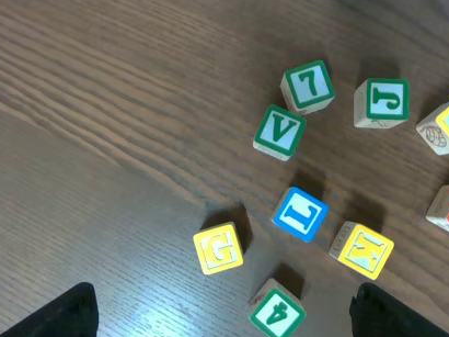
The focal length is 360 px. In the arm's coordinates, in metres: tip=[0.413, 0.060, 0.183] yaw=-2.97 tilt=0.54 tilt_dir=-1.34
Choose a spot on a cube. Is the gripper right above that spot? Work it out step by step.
Cube: pixel (304, 85)
Spot straight below the gripper: (227, 244)
Error right in the image: about 0.055 m
Error up in the image: about 0.115 m
Image right, in the arm's axes = (cos(yaw), sin(yaw)) = (cos(-2.97), sin(-2.97)) = (-0.985, -0.171)
Image up, in the arm's axes = (-sin(yaw), cos(yaw)) = (0.171, -0.985)
Move = error right * image right + error up * image up = 0.055 * (-0.985, -0.171) + 0.115 * (0.171, -0.985) = (-0.035, -0.123) m
New position = tip + move = (0.413, 0.060) + (-0.035, -0.123) = (0.378, -0.063) m
Distance to move = sqrt((-0.035)^2 + (-0.123)^2) = 0.128 m
Lined up (within 0.02 m)? 0.128 >= 0.02, so no
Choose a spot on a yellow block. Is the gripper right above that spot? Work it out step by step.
Yellow block: pixel (217, 245)
Spot straight below the gripper: (227, 244)
Error right in the image: about -0.008 m
Error up in the image: about -0.001 m
Image right, in the arm's axes = (cos(yaw), sin(yaw)) = (cos(-2.97), sin(-2.97)) = (-0.985, -0.171)
Image up, in the arm's axes = (-sin(yaw), cos(yaw)) = (0.171, -0.985)
Move = error right * image right + error up * image up = -0.008 * (-0.985, -0.171) + (-0.001) * (0.171, -0.985) = (0.008, 0.002) m
New position = tip + move = (0.413, 0.060) + (0.008, 0.002) = (0.421, 0.062) m
Distance to move = sqrt(0.008^2 + 0.002^2) = 0.008 m
Lined up (within 0.02 m)? 0.008 < 0.02, so yes
